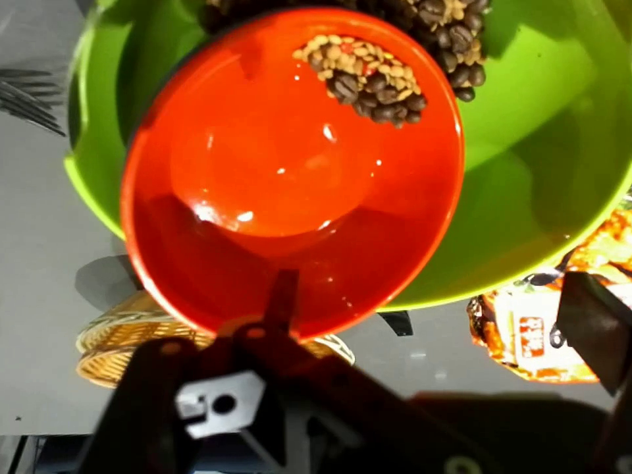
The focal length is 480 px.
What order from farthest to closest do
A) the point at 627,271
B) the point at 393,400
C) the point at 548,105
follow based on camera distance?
the point at 627,271, the point at 548,105, the point at 393,400

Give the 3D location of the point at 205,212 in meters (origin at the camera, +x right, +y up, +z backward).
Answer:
(-0.049, 0.011, -0.218)

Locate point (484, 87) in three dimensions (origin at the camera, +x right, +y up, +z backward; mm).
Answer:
(75, 67, -212)

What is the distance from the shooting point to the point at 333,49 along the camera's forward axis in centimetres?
18.5

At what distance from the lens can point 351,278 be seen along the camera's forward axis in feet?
0.745

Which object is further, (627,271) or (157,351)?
(627,271)

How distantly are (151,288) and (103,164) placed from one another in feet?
0.153

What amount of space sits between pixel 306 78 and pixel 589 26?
109mm

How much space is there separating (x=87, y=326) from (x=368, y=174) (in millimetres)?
265

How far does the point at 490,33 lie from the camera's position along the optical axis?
197 millimetres

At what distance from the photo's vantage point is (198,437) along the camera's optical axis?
0.114m

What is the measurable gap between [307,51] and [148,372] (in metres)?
0.140

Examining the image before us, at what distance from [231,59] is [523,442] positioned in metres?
0.145

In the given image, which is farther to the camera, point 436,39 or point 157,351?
point 436,39

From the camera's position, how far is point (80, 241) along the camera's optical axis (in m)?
0.367

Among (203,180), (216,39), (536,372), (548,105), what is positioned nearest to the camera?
(216,39)

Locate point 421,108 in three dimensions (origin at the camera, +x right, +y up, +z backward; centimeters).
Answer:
(4.4, 5.4, -19.9)

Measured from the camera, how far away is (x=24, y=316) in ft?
1.615

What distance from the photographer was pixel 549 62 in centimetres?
17.5

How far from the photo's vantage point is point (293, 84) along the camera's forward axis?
0.685 feet

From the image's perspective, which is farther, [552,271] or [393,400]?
[552,271]

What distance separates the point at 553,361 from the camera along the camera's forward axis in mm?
277

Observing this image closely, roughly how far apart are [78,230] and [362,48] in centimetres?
26.4
